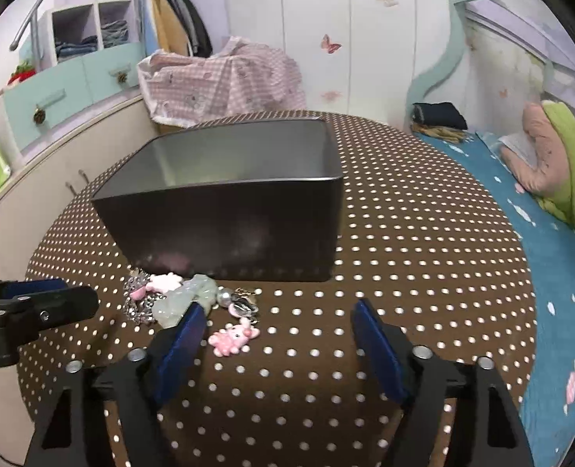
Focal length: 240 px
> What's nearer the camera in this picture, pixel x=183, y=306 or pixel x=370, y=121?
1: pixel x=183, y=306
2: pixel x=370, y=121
1
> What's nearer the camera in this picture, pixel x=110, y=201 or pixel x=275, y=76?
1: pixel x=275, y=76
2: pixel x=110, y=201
2
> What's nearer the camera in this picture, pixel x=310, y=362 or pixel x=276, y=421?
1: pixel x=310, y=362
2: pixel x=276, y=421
2
